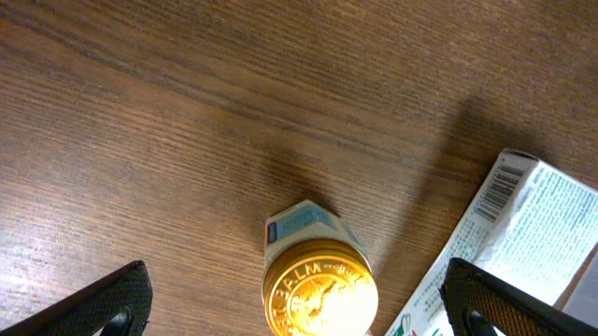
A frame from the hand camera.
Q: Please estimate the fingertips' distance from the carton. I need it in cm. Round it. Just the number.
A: 9
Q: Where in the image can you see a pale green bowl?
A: pale green bowl not visible
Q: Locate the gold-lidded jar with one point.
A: (320,289)
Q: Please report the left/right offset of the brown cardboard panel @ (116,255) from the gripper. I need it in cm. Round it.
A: no brown cardboard panel in this image
